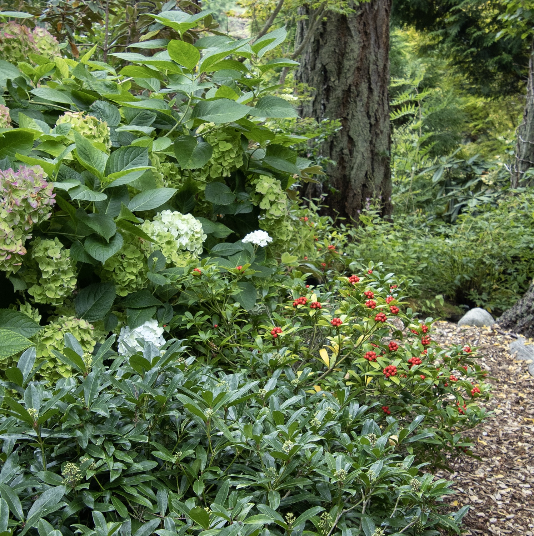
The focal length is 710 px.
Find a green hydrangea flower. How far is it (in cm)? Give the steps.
Position in the image: (58, 344)
Endpoints: (39, 373), (86, 320)
Apparent size = √((86 - 39)² + (373 - 320)²) = 71 px
Physical size ≈ 16.9 cm
Depth = focal length · physical size / apparent size = 710 · 16.9 / 71 = 169.0 cm
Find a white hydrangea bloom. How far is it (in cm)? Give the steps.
Position in the image: (176, 235)
Endpoints: (145, 220), (201, 251)
Apparent size = √((201 - 145)² + (251 - 220)²) = 64 px
Physical size ≈ 17.9 cm
Depth = focal length · physical size / apparent size = 710 · 17.9 / 64 = 198.6 cm
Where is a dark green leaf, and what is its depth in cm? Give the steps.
Position in the image: (95, 301)
Endpoints: (78, 315), (113, 284)
Apparent size = √((113 - 78)² + (315 - 284)²) = 47 px
Physical size ≈ 12.0 cm
Depth = focal length · physical size / apparent size = 710 · 12.0 / 47 = 181.3 cm
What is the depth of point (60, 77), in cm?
216.5
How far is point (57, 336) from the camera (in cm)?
170.6
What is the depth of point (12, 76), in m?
1.949
